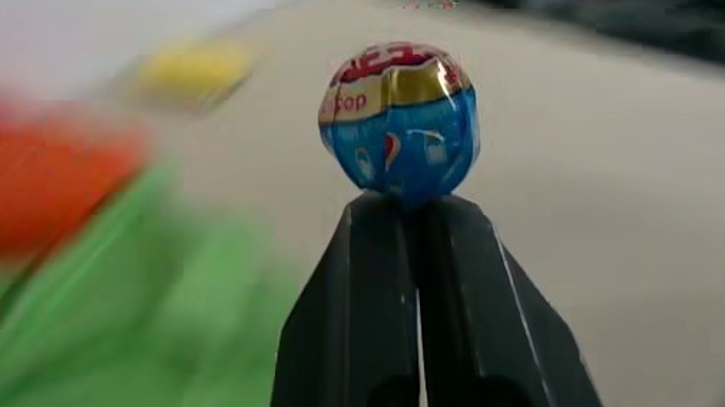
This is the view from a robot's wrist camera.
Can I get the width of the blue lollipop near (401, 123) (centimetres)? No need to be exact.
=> 3
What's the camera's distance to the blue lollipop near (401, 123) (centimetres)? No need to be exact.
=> 9
